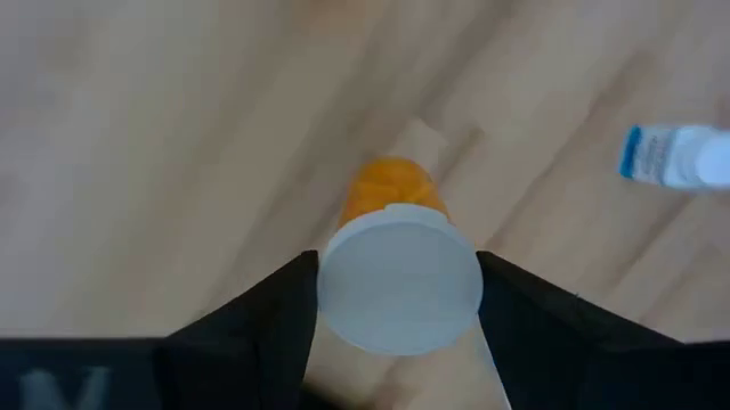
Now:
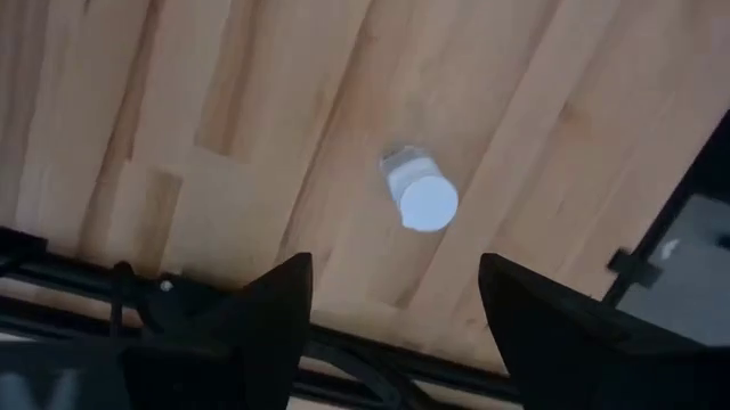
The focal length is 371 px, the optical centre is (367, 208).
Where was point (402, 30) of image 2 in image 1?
[528, 241]
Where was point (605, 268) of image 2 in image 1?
out of view
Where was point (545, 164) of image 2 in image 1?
hidden
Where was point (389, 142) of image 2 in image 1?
hidden
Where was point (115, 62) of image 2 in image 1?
[311, 221]
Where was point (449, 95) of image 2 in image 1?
hidden
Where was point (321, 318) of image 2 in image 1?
out of view
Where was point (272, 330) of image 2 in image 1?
on the gripper
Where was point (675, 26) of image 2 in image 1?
out of view
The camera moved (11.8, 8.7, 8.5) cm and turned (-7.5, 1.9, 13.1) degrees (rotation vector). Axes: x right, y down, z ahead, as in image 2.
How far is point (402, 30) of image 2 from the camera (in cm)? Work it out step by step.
In image 1: (528, 241)
Lens distortion: small
Without the rotation = (528, 241) rotated by (7.5, -1.9, -13.1) degrees = (512, 157)
Shift in y = 157 - 30 = 127 px
Pixels from centre = 157 - 208 = -51 px
Depth = (focal length * move down - pixels from centre * move ahead) / shift = (371 * 8.7 - (-51) * 8.5) / 127 = (3227.7 - (-433.5)) / 127 = 3661.2 / 127 = 28.8 cm
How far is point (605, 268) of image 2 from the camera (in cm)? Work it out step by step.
In image 1: out of view, so can't triangulate
Estimated depth ≈ 37.6 cm
